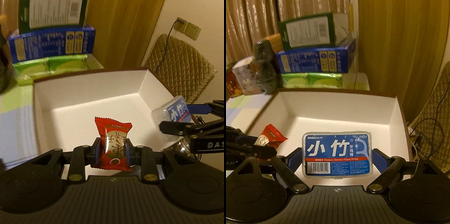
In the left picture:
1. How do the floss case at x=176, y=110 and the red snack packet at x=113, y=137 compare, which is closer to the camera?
the red snack packet
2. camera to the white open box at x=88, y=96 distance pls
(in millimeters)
roughly 370mm
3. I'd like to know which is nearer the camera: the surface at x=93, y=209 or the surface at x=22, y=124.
the surface at x=93, y=209
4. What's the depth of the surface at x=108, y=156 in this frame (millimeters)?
roughly 130mm
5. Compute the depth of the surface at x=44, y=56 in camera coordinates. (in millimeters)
roughly 337mm
